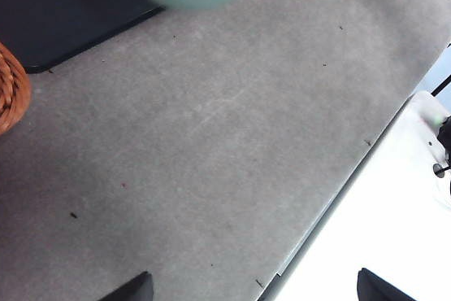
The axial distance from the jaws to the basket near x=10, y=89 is one hundred twenty-six millimetres.
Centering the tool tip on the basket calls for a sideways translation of one hundred forty-nine millimetres to the left.
